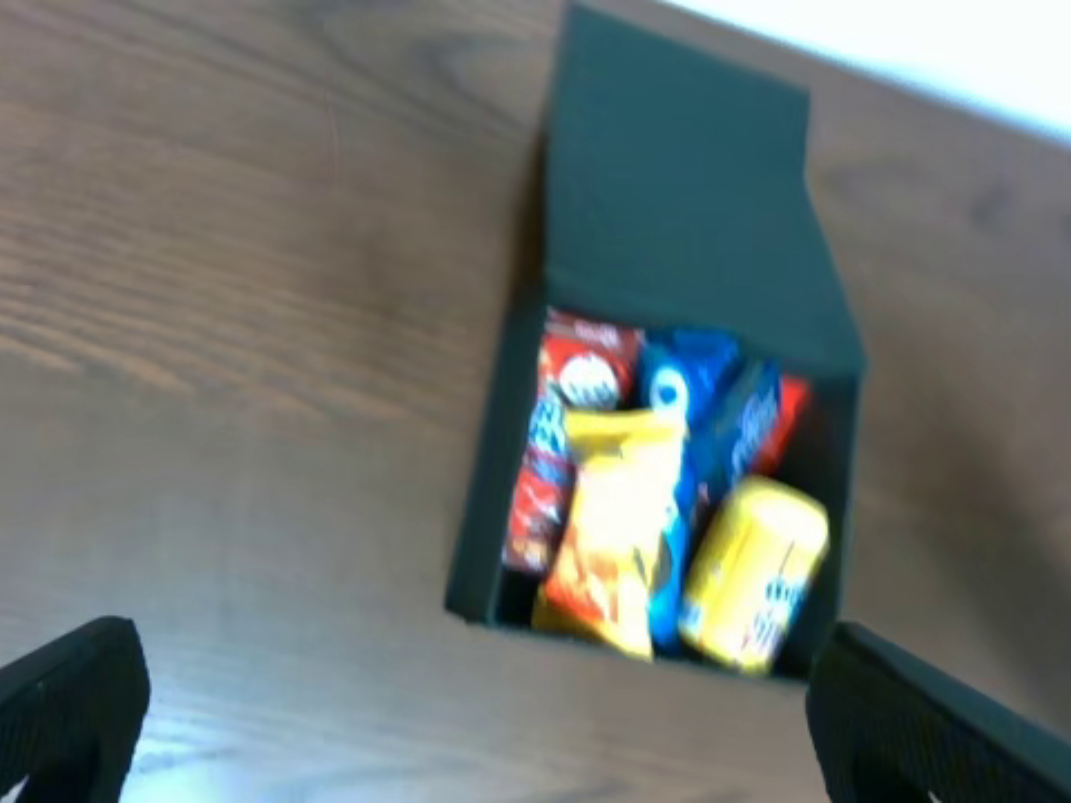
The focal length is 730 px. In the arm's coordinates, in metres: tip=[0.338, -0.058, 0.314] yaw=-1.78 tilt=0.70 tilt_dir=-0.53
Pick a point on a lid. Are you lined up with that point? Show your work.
Lid: at (686, 246)
Where the gripper would land if lowered straight down: (319, 574)
Error right in the picture ~ 0.197 m
Error up in the picture ~ 0.191 m
Picture right, in the arm's axes = (cos(yaw), sin(yaw)) = (cos(-1.78), sin(-1.78)) = (-0.208, -0.978)
Picture up, in the arm's axes = (-sin(yaw), cos(yaw)) = (0.978, -0.208)
Move = error right * picture right + error up * picture up = 0.197 * (-0.208, -0.978) + 0.191 * (0.978, -0.208) = (0.146, -0.232) m
Goal = tip + move = (0.338, -0.058) + (0.146, -0.232) = (0.484, -0.290) m
Length of the move = sqrt(0.146**2 + (-0.232)**2) = 0.274 m
Lined up (within 0.02 m)? 0.274 >= 0.02, so no
